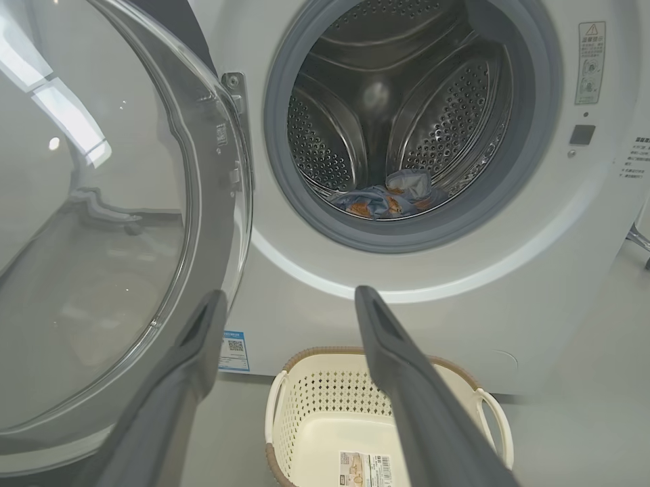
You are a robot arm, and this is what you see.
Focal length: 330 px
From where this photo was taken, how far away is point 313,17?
Roughly 35.5 centimetres.

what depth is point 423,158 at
Close to 78.1 centimetres.

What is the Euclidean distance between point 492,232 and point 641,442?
It's about 57.1 centimetres.

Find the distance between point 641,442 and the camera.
Roughly 65.0 centimetres.

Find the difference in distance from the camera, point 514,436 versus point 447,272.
Depth difference is 9.3 centimetres.

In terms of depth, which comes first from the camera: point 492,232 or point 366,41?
Point 492,232.

